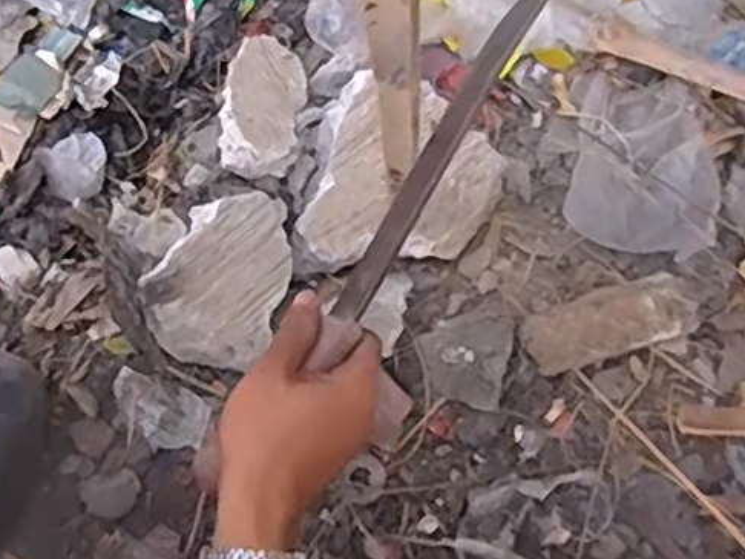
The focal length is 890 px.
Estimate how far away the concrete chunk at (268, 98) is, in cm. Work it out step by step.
Edge pixels: (276, 39), (246, 179)
Real size ≈ 14.9 cm
Apparent size = √((276 − 246)² + (179 − 39)²) = 143 px
Depth = focal length × real size ÷ apparent size = 890 × 14.9 ÷ 143 = 92.7 cm
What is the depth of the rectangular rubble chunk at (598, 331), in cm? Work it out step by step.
Edge pixels: (526, 352), (692, 297)
Real size ≈ 16.8 cm
Apparent size = √((692 − 526)² + (352 − 297)²) = 175 px
Depth = focal length × real size ÷ apparent size = 890 × 16.8 ÷ 175 = 85.4 cm
